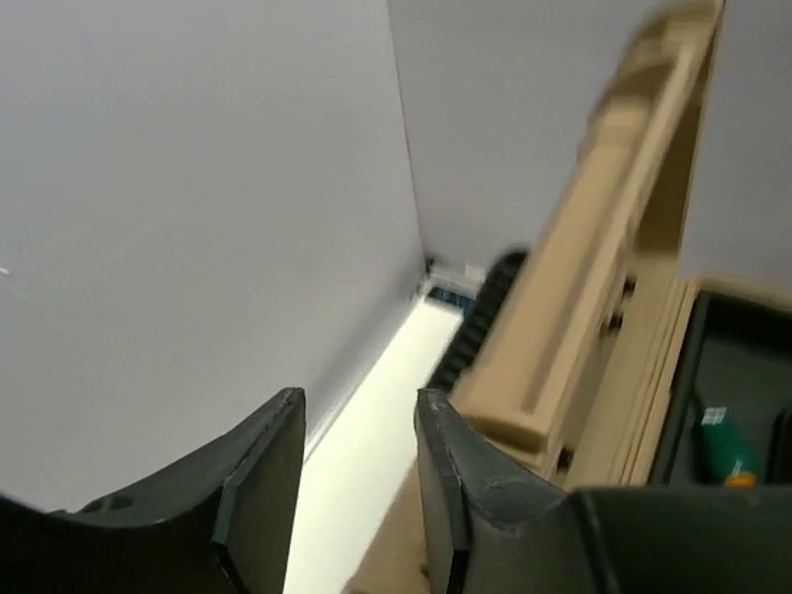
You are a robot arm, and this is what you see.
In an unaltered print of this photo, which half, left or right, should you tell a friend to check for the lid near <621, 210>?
Right.
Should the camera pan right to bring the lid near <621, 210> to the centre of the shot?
Yes.
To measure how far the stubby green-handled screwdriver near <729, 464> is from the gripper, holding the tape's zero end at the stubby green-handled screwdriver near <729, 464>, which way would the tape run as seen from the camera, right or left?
Left.
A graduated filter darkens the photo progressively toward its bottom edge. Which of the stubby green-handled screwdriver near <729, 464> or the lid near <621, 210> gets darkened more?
The stubby green-handled screwdriver.
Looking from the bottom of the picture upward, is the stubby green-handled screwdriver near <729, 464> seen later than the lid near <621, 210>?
No.
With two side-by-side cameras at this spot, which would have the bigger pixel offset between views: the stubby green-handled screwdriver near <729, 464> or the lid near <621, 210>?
The lid.
